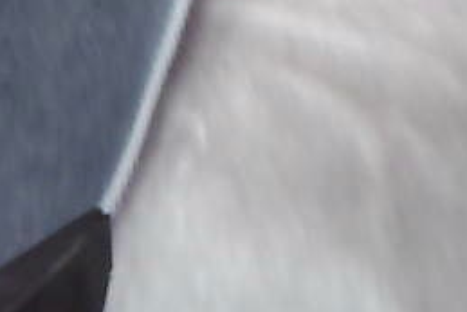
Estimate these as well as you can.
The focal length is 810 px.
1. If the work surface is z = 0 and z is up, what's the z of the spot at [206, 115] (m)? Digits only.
0.000
